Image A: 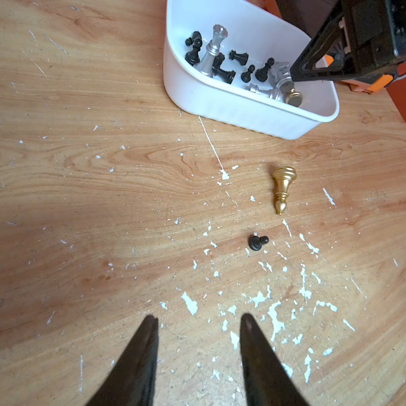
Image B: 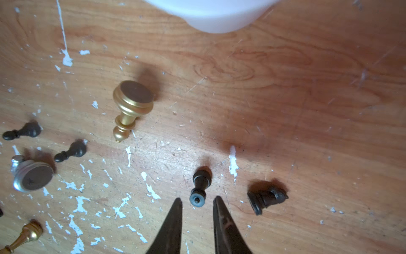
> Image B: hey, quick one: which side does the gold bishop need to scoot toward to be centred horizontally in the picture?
Right.
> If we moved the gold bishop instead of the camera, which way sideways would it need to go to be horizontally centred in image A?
Left.
